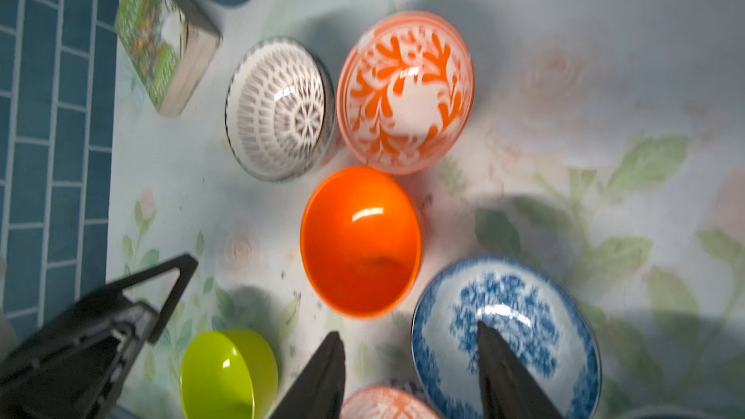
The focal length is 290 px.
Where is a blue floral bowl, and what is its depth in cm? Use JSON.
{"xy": [493, 290], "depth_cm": 22.9}
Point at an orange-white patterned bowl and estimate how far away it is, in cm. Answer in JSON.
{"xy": [407, 76], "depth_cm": 26.3}
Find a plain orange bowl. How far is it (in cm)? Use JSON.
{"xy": [361, 240], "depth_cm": 27.3}
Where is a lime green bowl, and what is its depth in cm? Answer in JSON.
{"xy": [228, 366], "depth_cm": 33.7}
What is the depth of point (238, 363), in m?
0.337
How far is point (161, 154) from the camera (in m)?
0.443
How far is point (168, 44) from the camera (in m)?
0.380
